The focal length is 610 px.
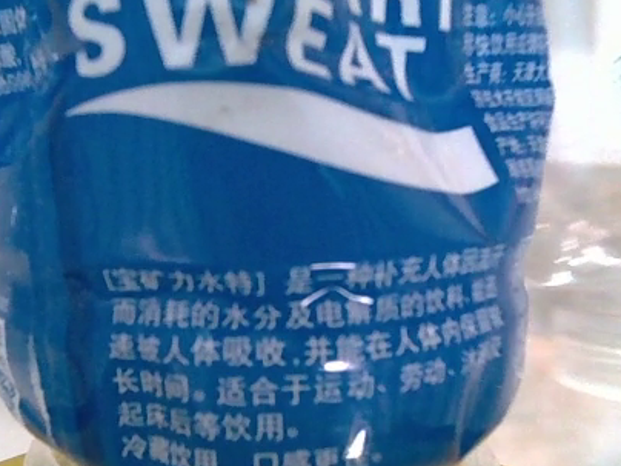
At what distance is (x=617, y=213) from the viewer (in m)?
0.18

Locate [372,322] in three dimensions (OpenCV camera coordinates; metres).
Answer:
(0.006, 0.008, 0.057)

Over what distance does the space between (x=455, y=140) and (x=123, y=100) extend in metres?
0.03

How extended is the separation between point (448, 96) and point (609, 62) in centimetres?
7.7

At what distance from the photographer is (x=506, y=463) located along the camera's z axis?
0.17 metres

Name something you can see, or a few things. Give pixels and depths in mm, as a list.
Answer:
- Pocari Sweat bottle (263, 246): 54 mm

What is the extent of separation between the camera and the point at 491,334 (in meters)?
0.07

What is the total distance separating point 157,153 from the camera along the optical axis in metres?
0.05

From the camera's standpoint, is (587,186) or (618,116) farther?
(587,186)

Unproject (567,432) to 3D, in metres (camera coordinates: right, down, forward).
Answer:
(0.073, 0.057, 0.176)

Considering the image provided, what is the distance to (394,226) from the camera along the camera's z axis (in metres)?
0.06

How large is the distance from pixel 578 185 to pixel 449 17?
130mm

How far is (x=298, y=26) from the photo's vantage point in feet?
0.18

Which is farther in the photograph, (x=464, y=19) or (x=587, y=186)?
(x=587, y=186)

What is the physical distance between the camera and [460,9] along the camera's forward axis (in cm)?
6.4

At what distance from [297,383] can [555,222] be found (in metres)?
0.14

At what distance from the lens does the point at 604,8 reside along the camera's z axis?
123 millimetres

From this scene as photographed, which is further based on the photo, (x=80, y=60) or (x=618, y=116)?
(x=618, y=116)
